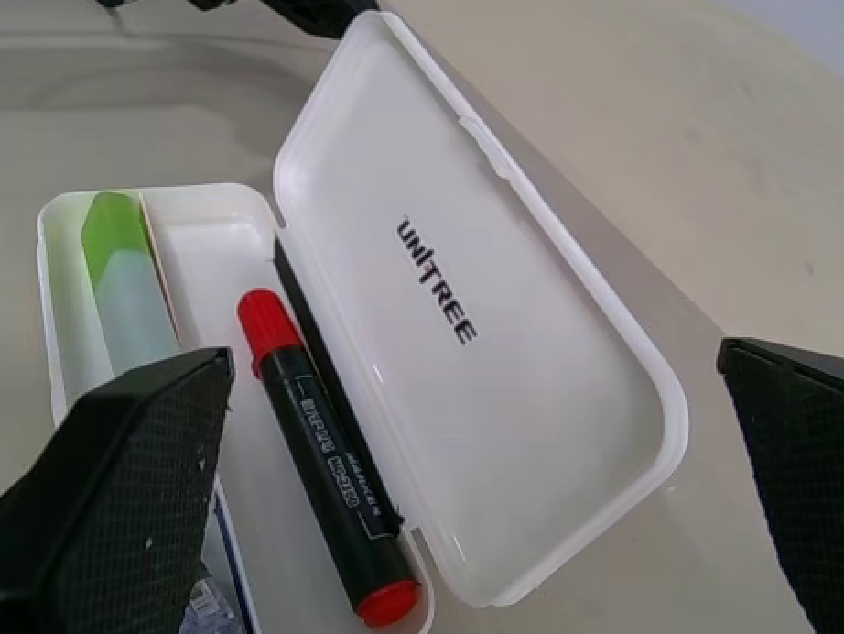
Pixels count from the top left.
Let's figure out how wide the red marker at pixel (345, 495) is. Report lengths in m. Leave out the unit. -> 0.018
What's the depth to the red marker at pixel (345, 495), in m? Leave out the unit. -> 0.208
